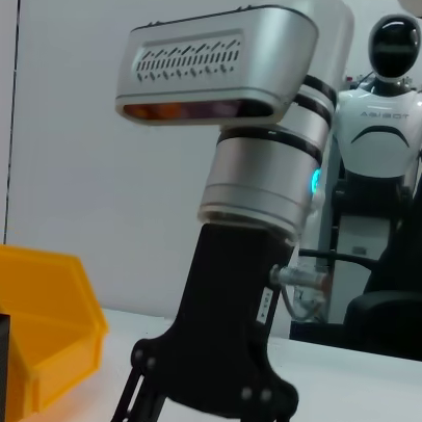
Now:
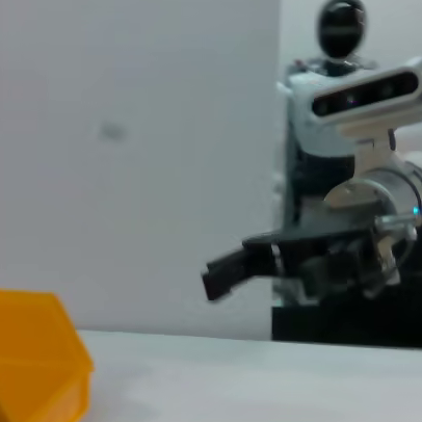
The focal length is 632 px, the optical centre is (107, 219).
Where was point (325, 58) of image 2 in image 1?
[375, 76]
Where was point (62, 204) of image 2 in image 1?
[96, 182]
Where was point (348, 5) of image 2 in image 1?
[403, 24]
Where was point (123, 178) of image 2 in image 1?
[157, 162]
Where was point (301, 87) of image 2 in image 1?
[349, 104]
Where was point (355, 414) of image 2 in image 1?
[364, 407]
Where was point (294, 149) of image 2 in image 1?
[338, 166]
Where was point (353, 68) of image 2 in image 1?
[405, 89]
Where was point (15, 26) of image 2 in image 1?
[67, 6]
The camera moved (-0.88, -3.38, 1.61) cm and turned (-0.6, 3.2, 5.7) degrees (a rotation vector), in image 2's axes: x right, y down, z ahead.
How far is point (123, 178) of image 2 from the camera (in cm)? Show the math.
In image 1: (157, 162)
Lens distortion: small
With the camera's turn undone = (157, 162) rotated by (0.6, -3.2, -5.7) degrees = (115, 153)
Disparity in y = 153 - 178 = -25 px
Pixels from centre = 153 - 219 = -66 px
Depth = (focal length × move down - pixels from centre × move ahead) / disparity = (632 × (-3.38) - (-66) × 1.61) / (-25) = (-2136.16 - (-106.26)) / (-25) = -2029.9 / (-25) = 81.2 cm
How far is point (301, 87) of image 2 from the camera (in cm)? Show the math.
In image 1: (349, 104)
Lens distortion: small
With the camera's turn undone = (349, 104) rotated by (0.6, -3.2, -5.7) degrees = (297, 78)
Disparity in y = 78 - 87 = -9 px, too small to triangulate
Depth by eye ≈ 220.0 cm
